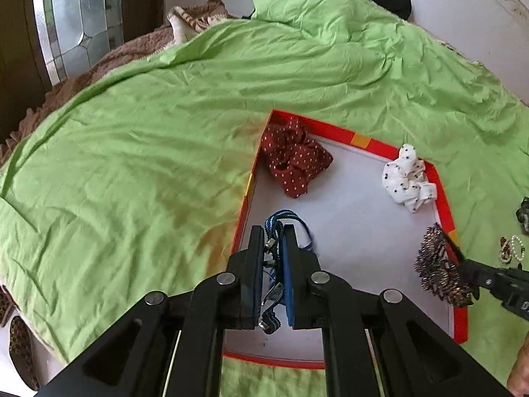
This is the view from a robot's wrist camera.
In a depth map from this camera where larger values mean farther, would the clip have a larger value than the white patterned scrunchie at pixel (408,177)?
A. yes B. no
B
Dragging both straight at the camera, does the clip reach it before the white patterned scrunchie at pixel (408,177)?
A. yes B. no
A
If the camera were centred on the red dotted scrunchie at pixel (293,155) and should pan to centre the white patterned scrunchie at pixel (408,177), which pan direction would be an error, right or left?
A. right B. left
B
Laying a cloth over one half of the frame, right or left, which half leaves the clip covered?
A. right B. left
A
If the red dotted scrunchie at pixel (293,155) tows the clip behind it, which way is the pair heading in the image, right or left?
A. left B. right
A
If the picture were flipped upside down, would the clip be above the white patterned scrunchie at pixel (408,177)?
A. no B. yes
B
